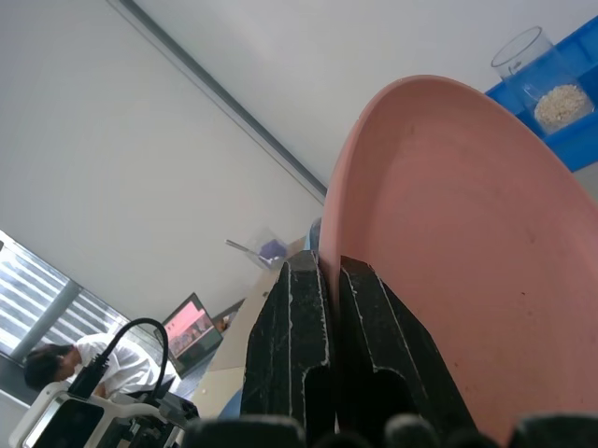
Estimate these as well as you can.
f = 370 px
> Looking at this photo, what's the depth of the spot at (165, 55) (centimetres)? Digits only.
101.0
> Looking at this photo, what's the depth of the spot at (35, 427) (centimetres)? Digits only.
25.2
> Looking at this photo, what's the depth of the spot at (250, 133) (centimetres)? Digits only.
107.6
